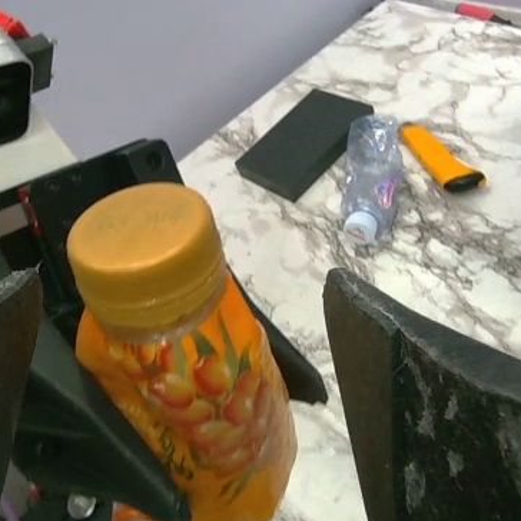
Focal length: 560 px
Query: Say the depth of the orange-labelled plastic bottle.
Result: 0.14 metres
